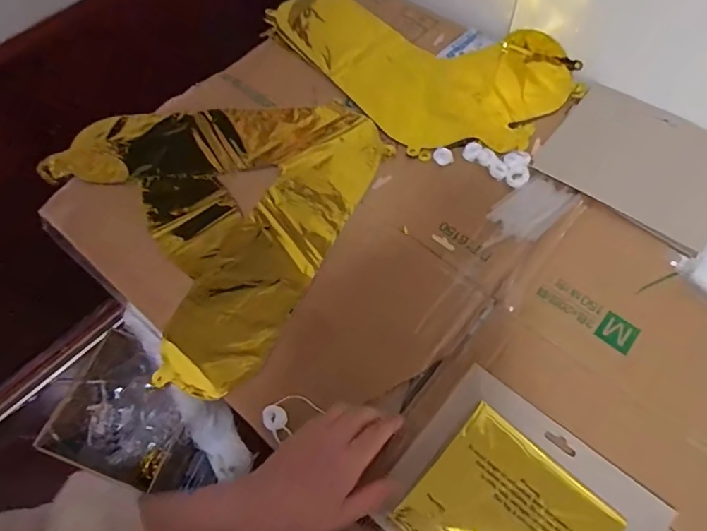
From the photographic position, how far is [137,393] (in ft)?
3.416

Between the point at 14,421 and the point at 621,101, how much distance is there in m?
1.598

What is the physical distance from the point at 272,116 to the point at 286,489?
0.443 meters

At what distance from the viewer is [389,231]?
53.4cm

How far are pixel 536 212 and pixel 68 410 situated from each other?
938 millimetres

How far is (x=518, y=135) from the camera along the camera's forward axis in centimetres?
59.5

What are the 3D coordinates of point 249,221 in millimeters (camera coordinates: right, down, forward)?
(-117, -50, 549)

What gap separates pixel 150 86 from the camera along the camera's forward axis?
102.7cm

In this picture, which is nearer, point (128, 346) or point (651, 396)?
point (651, 396)

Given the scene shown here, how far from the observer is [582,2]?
0.594m

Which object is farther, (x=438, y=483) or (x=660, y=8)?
(x=660, y=8)

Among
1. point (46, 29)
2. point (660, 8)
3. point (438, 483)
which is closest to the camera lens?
point (438, 483)

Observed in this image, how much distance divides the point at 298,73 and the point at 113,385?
29.28 inches

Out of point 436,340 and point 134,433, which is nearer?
point 436,340

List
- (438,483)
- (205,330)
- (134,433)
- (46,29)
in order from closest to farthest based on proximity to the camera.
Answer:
1. (438,483)
2. (205,330)
3. (46,29)
4. (134,433)

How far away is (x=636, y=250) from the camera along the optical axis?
512 millimetres

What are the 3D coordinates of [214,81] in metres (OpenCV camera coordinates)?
(-0.190, -0.253, 0.670)

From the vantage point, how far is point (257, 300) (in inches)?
19.88

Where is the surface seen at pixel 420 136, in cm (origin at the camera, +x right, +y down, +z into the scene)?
(8.2, -15.7, 59.3)

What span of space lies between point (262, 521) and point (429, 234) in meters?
0.320

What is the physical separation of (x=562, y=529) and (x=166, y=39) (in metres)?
1.066

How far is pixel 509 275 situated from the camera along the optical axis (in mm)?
505

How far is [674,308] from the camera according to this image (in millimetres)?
478
